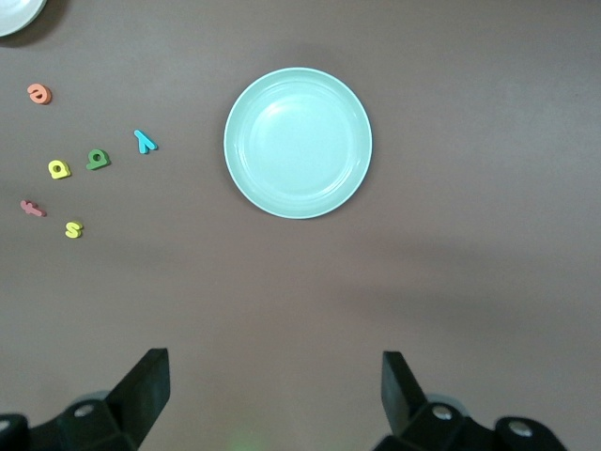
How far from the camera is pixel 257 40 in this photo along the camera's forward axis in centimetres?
48.2

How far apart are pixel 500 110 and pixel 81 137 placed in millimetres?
591

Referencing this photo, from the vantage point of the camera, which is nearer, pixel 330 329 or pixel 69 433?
pixel 69 433

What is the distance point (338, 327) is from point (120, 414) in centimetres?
48.6

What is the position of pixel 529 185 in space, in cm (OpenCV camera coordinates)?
(32.3, -5.9, 51.5)

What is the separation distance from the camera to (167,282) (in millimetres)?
567

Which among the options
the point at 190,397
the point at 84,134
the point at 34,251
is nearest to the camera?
the point at 84,134

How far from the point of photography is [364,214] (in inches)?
20.94

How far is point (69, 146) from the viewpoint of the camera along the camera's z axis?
0.52 m

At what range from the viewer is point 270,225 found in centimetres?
54.0

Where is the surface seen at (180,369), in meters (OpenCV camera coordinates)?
(-0.204, 0.238, 0.604)

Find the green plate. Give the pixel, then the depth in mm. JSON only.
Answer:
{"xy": [298, 142], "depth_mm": 505}

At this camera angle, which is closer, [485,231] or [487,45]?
[487,45]

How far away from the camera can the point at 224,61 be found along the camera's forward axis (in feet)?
1.61

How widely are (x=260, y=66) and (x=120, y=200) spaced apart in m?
0.28

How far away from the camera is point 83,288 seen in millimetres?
575

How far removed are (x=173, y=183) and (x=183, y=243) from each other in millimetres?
92

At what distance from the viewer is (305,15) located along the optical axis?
47.3 centimetres
